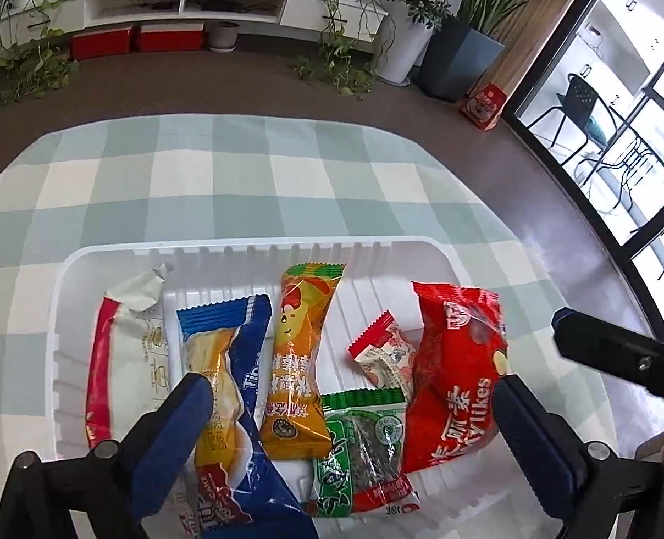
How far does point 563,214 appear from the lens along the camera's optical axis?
178.4 centimetres

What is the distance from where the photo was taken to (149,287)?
16.8 centimetres

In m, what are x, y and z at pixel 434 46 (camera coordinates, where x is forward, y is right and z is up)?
(1.774, 0.634, 1.450)

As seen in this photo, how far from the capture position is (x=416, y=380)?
209 mm

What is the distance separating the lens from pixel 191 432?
85 millimetres

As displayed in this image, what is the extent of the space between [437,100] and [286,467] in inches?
93.58

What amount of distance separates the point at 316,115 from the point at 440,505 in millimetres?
1493

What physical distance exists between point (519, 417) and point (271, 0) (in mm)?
2137

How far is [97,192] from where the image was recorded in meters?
0.235

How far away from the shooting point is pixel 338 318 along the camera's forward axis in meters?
0.244

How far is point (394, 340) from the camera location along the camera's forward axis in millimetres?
224

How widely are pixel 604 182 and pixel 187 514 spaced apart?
376.1cm

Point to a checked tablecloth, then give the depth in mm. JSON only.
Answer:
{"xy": [263, 188], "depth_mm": 289}

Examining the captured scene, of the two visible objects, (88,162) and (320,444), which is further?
(88,162)

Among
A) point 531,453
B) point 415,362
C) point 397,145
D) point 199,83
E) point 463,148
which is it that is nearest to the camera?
point 531,453

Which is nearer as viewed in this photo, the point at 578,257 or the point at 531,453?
the point at 531,453

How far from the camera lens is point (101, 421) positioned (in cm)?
12.4

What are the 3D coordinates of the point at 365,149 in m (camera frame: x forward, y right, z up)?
(0.372, 0.037, 0.139)
